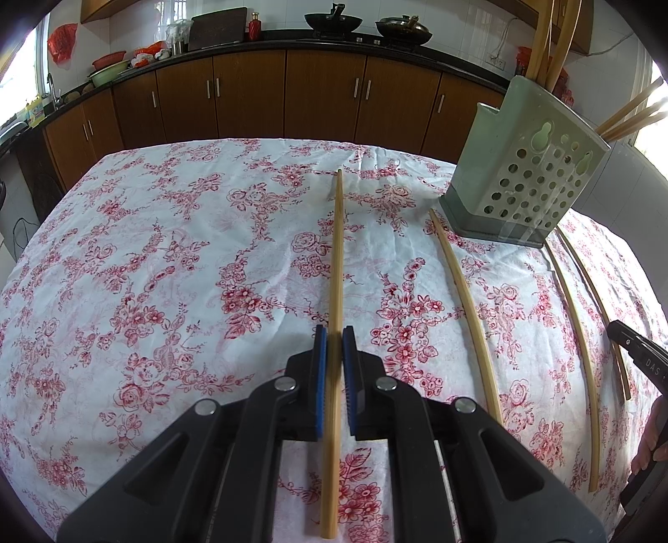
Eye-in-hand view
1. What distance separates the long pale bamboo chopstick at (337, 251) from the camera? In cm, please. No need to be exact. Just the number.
17
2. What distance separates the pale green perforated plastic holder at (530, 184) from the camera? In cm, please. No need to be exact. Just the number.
15
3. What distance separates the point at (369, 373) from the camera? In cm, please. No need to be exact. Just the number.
8
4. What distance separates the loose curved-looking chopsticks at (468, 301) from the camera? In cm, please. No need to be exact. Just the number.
15
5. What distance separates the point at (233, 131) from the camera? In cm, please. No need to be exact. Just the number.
117
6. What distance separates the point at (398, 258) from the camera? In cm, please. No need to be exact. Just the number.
17
